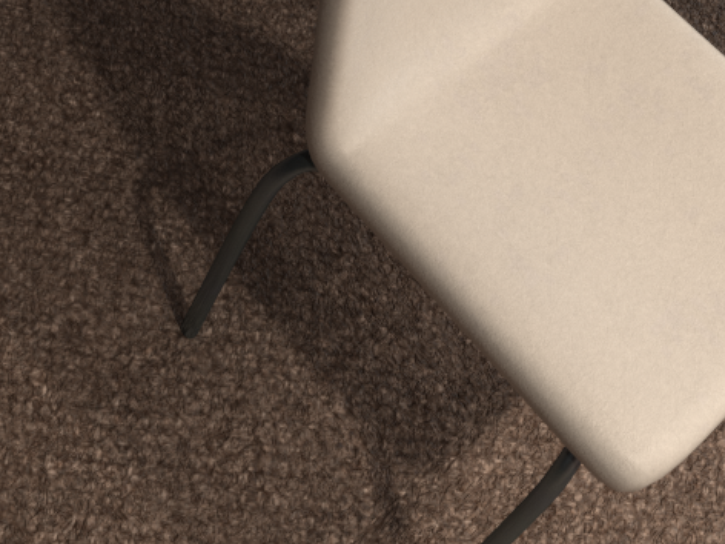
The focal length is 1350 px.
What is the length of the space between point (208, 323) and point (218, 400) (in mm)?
92

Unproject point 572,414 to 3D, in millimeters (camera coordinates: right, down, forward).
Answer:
(181, 120, 1205)

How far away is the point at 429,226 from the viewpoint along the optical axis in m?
1.24

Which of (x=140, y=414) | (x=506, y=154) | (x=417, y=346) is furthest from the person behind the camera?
(x=417, y=346)

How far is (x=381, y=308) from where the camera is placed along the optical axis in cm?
173

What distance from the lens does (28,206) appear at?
167cm

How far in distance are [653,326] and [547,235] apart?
0.13 metres

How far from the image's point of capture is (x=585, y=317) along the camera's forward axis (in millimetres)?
1245

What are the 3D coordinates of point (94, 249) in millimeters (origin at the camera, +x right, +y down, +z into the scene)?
(-318, -30, 1668)

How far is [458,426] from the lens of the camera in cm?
169

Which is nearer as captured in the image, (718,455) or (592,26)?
(592,26)

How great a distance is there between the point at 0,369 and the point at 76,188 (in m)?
0.23

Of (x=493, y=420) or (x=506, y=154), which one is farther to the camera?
(x=493, y=420)

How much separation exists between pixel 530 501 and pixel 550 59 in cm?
43

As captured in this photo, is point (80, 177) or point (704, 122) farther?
point (80, 177)

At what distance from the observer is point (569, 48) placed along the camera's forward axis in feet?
4.53

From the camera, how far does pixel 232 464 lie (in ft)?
5.27

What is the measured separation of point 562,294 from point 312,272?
20.9 inches

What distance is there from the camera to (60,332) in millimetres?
1620

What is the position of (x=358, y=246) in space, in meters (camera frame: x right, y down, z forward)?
(0.00, -0.03, 1.75)

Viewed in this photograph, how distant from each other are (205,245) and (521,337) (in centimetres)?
60

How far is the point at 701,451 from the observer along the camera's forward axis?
175 cm

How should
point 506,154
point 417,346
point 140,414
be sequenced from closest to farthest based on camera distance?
point 506,154
point 140,414
point 417,346
